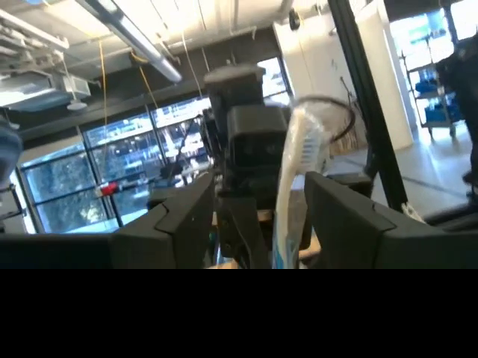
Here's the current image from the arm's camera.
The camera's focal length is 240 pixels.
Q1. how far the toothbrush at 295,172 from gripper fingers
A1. 2.5 centimetres

